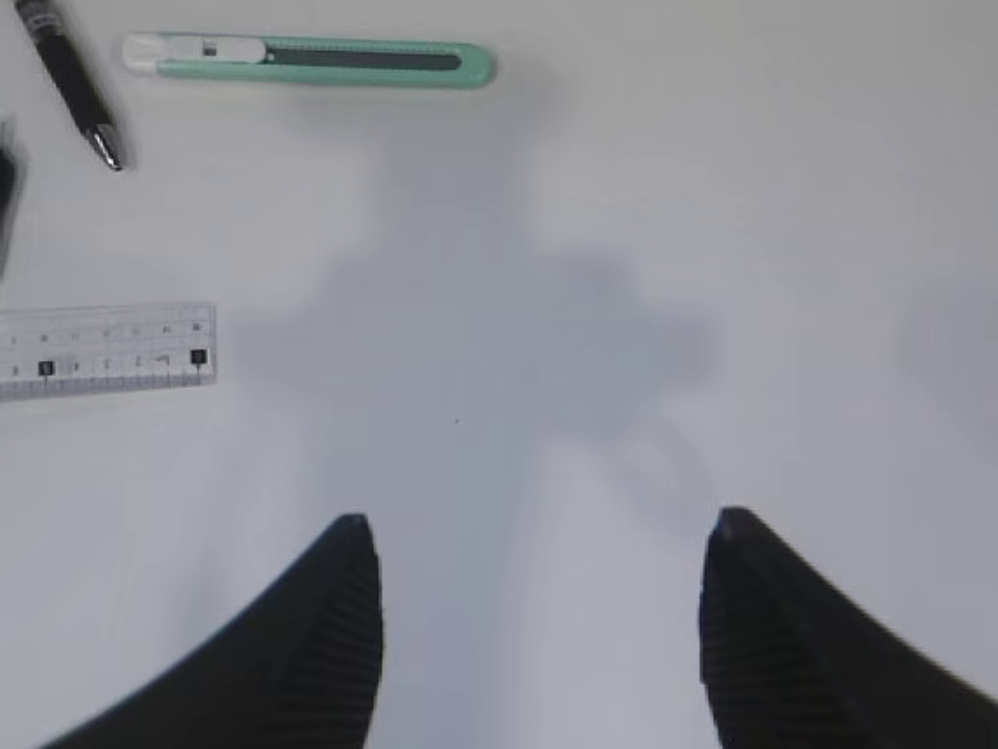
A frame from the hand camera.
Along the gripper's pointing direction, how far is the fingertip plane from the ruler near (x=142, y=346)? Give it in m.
0.181 m
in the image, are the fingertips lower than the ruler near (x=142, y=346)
Yes
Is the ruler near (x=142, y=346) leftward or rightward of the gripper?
Left
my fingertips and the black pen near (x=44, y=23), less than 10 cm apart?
No
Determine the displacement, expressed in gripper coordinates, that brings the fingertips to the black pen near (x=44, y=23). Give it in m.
0.171 m left, 0.054 m up and 0.236 m forward
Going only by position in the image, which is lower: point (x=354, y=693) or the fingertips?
Point (x=354, y=693)
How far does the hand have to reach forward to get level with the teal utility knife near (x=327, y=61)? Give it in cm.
22.8 cm
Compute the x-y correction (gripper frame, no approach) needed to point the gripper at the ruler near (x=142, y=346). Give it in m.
0.135 m left and 0.049 m down
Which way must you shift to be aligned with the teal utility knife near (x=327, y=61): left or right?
Left
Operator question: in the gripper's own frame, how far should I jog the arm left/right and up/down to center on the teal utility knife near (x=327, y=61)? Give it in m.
0.070 m left and 0.042 m up
